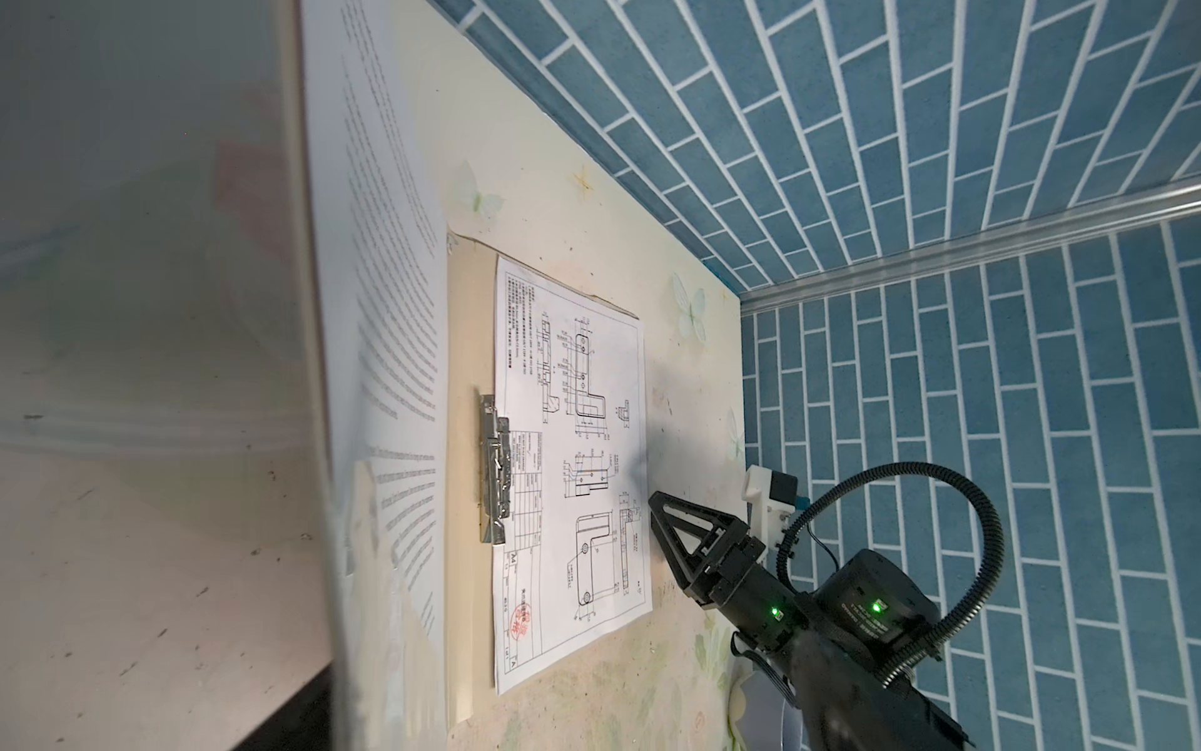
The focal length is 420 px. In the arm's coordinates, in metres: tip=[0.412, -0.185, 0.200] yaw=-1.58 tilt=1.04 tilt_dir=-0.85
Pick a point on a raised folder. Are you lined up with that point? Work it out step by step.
Raised folder: pixel (149, 326)
Where the gripper would land, going straight down: (287, 560)
Error right in the image ≈ -0.058 m
Error up in the image ≈ 0.095 m
Image right, in the arm's axes = (cos(yaw), sin(yaw)) = (cos(-1.58), sin(-1.58)) = (-0.009, -1.000)
Image up, in the arm's axes = (-sin(yaw), cos(yaw)) = (1.000, -0.009)
Move = error right · image right + error up · image up = -0.058 · (-0.009, -1.000) + 0.095 · (1.000, -0.009) = (0.096, 0.057) m
New position = tip + move = (0.412, -0.185) + (0.096, 0.057) = (0.508, -0.128) m
Length of the move = √(0.096² + 0.057²) = 0.112 m
Lined up (within 0.02 m)? 0.112 ≥ 0.02, so no
